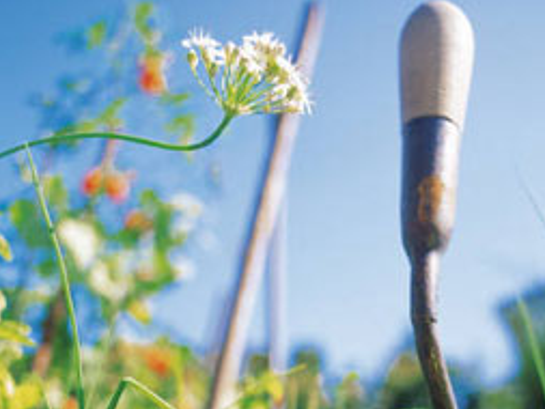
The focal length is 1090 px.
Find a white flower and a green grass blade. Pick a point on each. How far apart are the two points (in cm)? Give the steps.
White flower: at (248, 74), depth ≈ 37.6 cm
Green grass blade: at (543, 379), depth ≈ 40.9 cm
Offset across the image ≈ 15.2 cm
Depth offset = 40.9 - 37.6 = 3.3 cm
Distance = sqrt(offset across the image^2 + depth offset^2) = sqrt(15.2^2 + 3.3^2) = 15.6 cm
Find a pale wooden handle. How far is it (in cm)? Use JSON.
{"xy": [436, 63], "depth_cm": 42.1}
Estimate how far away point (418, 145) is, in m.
0.42
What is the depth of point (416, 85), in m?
0.43
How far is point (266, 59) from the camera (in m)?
0.38
